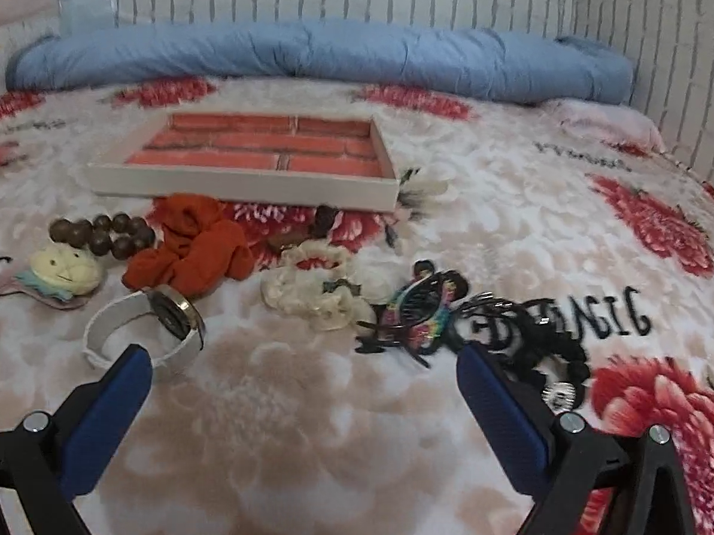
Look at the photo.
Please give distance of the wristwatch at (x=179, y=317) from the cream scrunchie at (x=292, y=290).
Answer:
8.4 cm
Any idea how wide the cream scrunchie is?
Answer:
7.5 cm
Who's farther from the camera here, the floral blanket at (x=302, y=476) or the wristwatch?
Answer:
the wristwatch
